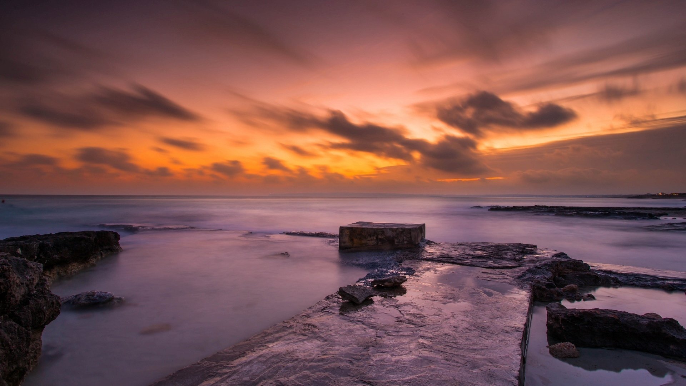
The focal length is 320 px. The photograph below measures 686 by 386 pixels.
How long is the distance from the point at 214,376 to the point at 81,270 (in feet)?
19.5

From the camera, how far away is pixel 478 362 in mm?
2053

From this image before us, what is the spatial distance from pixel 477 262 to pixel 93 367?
204 inches

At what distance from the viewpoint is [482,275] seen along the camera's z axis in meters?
4.47

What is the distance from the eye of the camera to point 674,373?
2389 mm

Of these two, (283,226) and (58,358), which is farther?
(283,226)

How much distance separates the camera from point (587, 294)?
4.35 meters

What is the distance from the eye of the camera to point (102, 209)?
32.1 metres

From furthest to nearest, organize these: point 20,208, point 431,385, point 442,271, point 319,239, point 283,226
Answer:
point 20,208 > point 283,226 > point 319,239 > point 442,271 > point 431,385

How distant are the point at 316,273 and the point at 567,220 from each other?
21393 millimetres

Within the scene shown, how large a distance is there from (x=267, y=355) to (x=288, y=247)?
21.2 feet

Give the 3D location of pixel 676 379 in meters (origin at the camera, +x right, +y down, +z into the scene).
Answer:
(2.43, 1.36, 2.31)

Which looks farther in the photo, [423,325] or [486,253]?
[486,253]

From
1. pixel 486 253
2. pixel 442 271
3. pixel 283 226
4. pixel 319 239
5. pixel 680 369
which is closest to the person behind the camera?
pixel 680 369

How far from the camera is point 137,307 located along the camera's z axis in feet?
13.3

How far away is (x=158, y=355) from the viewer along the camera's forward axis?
2.81 meters

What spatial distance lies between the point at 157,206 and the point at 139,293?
4684cm

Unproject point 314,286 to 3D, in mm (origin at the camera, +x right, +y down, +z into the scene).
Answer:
(-448, 1450, 4945)

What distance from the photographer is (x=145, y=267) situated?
21.1 ft

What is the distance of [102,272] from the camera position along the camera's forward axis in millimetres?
6082

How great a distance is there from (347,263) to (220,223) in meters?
13.9

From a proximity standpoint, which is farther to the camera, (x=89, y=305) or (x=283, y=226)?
(x=283, y=226)

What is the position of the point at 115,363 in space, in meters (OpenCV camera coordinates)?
(-1.92, 1.44, 2.68)
